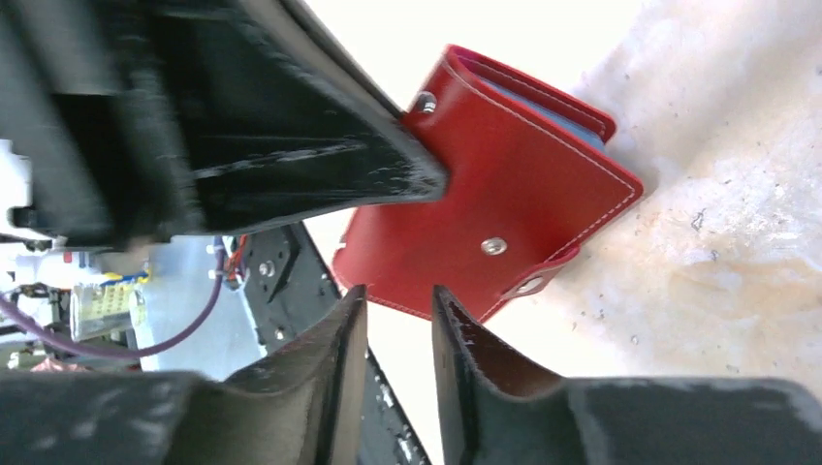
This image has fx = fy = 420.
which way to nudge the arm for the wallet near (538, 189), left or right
right
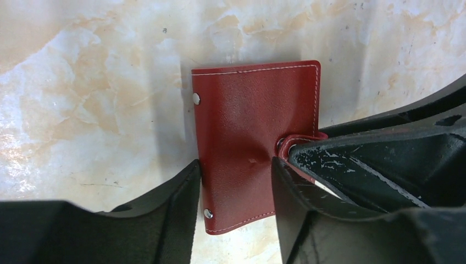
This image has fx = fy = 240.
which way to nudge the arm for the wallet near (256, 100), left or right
right
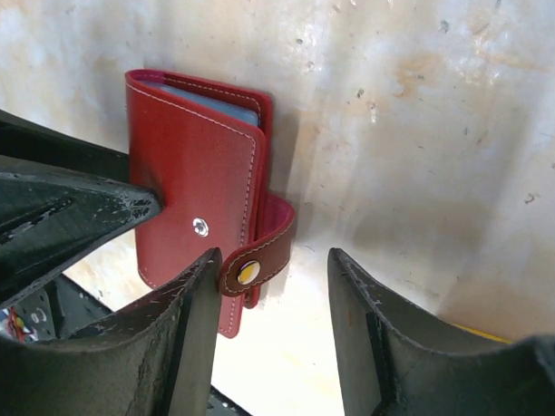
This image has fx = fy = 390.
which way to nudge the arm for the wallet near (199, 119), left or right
left
